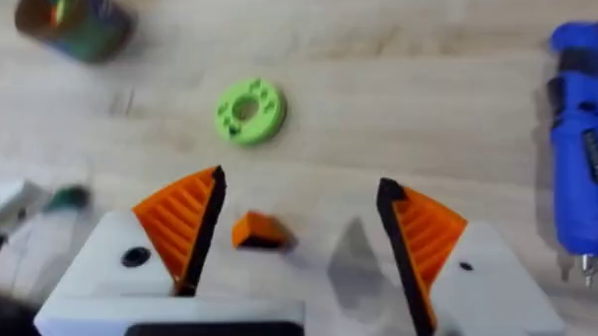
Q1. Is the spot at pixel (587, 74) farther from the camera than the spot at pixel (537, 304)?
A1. yes

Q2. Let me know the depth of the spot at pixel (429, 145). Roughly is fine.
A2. ~36 cm

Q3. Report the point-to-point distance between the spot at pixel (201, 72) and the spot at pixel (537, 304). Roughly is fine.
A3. ~47 cm

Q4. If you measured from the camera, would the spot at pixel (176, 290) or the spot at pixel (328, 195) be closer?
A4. the spot at pixel (176, 290)

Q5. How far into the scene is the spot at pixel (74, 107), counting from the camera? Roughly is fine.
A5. ~58 cm

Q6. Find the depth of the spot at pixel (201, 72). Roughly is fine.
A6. ~50 cm

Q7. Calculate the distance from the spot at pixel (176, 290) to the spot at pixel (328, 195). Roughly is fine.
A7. ~26 cm

